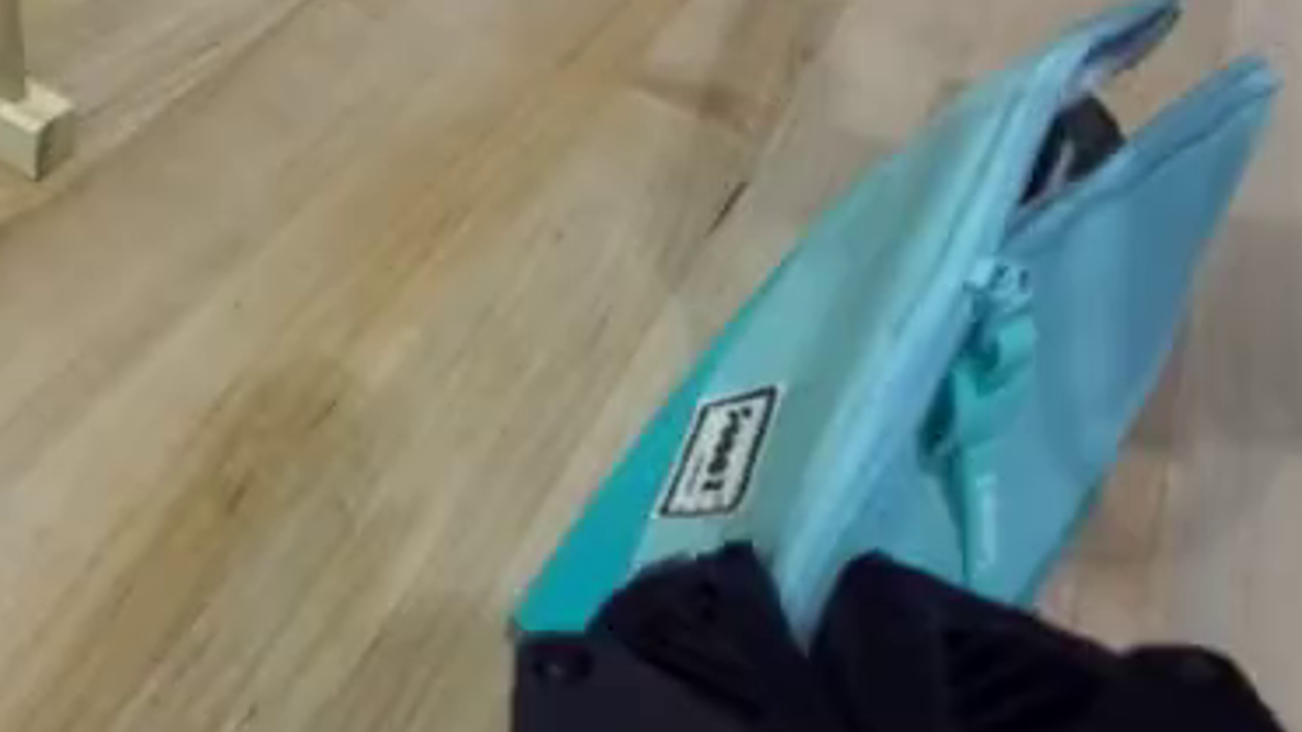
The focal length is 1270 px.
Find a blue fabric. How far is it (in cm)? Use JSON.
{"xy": [908, 401], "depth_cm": 20.5}
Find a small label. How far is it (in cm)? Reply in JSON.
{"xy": [722, 453], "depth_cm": 23.3}
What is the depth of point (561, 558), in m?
0.248
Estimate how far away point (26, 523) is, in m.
0.245
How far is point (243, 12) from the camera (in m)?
0.361
